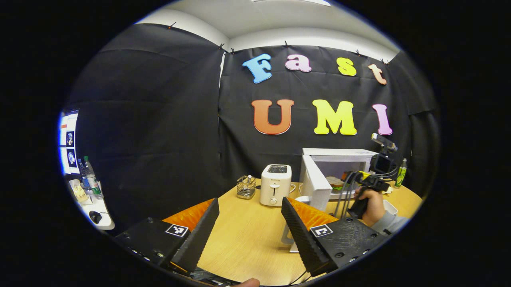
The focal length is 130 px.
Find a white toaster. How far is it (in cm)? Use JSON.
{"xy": [276, 175], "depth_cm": 46.0}
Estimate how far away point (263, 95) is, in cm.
90.5
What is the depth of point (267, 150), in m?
0.89
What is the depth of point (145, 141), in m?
0.50
